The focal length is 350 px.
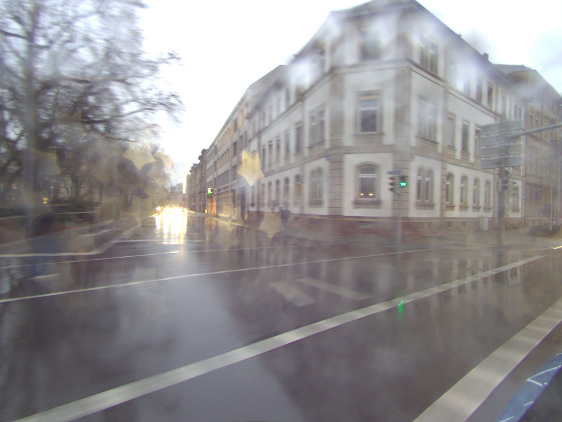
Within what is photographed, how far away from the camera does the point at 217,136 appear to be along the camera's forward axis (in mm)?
70044

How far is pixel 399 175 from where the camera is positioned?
19.2 m

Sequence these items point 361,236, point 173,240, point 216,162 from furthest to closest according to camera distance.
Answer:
point 216,162, point 361,236, point 173,240

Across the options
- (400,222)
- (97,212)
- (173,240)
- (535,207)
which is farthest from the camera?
(535,207)

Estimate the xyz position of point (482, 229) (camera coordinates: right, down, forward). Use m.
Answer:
(14.69, 1.30, 26.55)

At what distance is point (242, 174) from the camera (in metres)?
45.8

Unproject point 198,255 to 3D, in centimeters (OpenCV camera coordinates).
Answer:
(-245, 126, 1026)

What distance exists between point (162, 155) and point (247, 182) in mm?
21885

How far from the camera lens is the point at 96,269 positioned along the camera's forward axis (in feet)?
25.5

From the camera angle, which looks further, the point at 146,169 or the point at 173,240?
the point at 146,169

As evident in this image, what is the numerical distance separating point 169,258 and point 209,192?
222ft

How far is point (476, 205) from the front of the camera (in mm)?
26485

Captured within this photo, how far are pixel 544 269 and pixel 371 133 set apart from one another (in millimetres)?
11379

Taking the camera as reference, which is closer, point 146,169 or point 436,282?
point 436,282

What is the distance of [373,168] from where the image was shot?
19806mm

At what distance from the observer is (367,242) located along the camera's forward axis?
17.0 m

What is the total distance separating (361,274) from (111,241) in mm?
12959

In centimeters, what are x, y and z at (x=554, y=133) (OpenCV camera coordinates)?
(3151, -863, 4232)

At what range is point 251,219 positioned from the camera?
40.2 metres

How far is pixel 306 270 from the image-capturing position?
2378 centimetres

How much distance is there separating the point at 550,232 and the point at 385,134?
13.4m

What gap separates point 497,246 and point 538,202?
2813 centimetres
